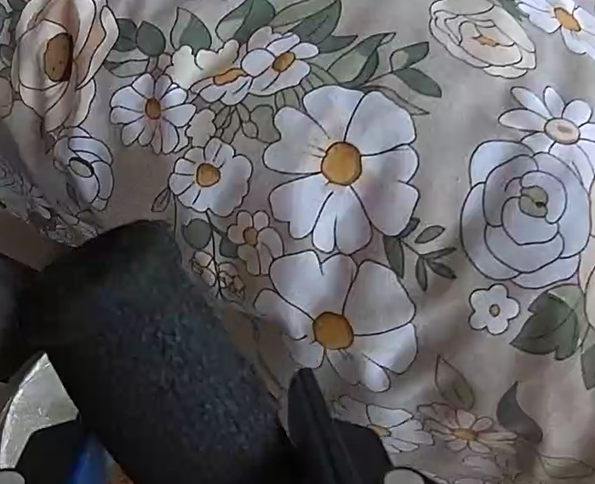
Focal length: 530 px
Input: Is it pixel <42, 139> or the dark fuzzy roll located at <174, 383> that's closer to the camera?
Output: the dark fuzzy roll located at <174, 383>
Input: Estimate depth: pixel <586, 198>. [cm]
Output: 22 cm
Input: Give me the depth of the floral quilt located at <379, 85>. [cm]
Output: 24 cm
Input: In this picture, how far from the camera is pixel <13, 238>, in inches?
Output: 28 in
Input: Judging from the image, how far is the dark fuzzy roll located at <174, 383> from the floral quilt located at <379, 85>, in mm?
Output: 194 mm
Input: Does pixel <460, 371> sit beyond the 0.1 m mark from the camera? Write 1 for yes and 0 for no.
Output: 1
